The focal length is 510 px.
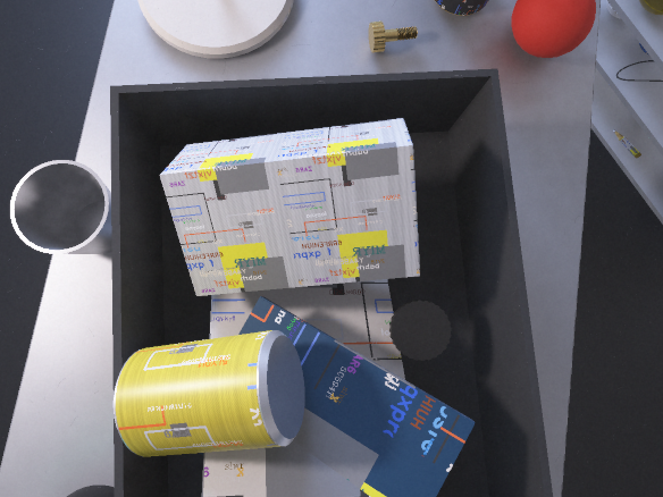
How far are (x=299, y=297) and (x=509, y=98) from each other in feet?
1.002

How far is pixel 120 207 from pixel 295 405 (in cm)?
19.1

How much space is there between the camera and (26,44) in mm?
1461

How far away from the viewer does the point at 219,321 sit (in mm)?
411

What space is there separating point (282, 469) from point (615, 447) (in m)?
1.377

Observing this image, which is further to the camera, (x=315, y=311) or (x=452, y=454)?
(x=315, y=311)

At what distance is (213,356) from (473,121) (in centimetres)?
29.4

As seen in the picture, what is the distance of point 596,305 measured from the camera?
145.7 cm

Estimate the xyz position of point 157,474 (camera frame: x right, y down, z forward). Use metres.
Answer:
(-0.144, 0.188, 0.423)

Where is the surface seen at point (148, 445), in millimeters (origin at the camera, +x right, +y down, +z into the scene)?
(-118, 127, 329)

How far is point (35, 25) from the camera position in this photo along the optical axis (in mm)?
1471

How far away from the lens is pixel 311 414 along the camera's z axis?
1.208ft

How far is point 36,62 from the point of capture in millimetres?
1455

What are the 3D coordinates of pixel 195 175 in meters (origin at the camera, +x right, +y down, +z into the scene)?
(-0.091, -0.049, 0.342)

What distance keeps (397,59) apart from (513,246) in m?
0.252

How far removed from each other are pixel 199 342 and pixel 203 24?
0.328 meters

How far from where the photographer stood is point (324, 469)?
359mm

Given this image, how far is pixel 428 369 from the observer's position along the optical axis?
484 millimetres

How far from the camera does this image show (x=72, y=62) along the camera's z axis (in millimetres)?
1462

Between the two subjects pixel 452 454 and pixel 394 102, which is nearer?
pixel 452 454
